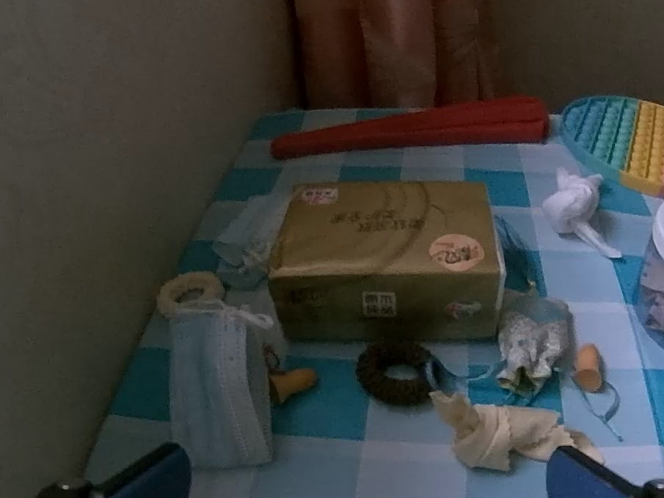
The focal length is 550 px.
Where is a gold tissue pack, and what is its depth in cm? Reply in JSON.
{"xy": [387, 259], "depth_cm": 31.0}
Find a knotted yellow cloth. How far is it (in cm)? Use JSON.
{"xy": [497, 429], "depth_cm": 27.3}
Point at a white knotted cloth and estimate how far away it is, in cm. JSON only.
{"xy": [574, 200], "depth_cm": 38.5}
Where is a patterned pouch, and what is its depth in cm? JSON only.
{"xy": [534, 339], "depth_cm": 31.2}
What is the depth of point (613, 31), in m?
1.05
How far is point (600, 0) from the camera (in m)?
1.00
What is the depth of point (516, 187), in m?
0.47
